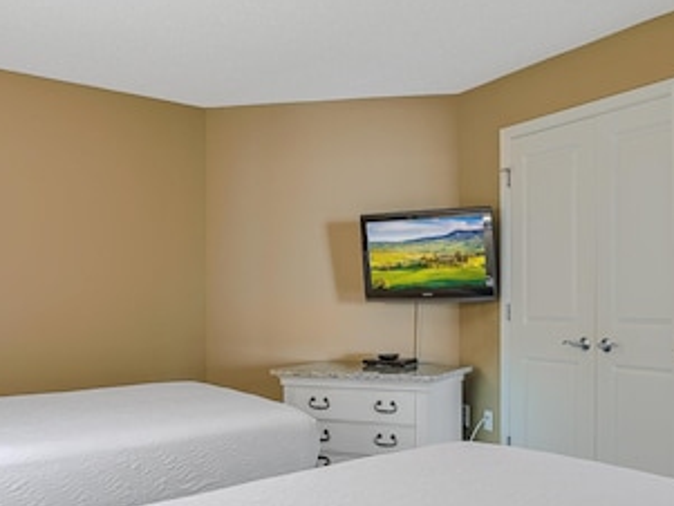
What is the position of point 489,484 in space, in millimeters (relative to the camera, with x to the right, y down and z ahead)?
(347, 526, 1433)

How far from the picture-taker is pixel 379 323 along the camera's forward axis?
417 cm

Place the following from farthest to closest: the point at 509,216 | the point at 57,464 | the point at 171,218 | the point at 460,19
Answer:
the point at 171,218 > the point at 509,216 > the point at 460,19 > the point at 57,464

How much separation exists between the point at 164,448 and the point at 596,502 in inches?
57.9

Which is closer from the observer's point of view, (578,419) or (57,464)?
(57,464)

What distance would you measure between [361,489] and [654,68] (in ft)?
7.85

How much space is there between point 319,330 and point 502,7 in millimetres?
2270

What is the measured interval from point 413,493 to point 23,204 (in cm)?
314

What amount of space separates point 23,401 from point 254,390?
152 centimetres

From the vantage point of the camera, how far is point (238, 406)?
9.11ft

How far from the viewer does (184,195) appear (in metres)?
4.46

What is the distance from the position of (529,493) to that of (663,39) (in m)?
2.33

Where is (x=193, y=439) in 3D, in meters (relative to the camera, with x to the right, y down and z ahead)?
(-0.47, 0.64, 2.30)

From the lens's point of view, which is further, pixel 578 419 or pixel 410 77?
pixel 410 77

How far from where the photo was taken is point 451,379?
3.64 meters

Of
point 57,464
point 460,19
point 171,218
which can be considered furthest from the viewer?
point 171,218

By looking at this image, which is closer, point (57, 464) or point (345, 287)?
point (57, 464)

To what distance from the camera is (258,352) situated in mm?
4408

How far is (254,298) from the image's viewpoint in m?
4.44

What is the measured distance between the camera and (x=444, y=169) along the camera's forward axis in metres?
4.16

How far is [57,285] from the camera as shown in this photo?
3.95m

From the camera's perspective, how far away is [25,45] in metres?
3.49

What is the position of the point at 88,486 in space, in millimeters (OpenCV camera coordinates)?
(-738, 717, 2103)
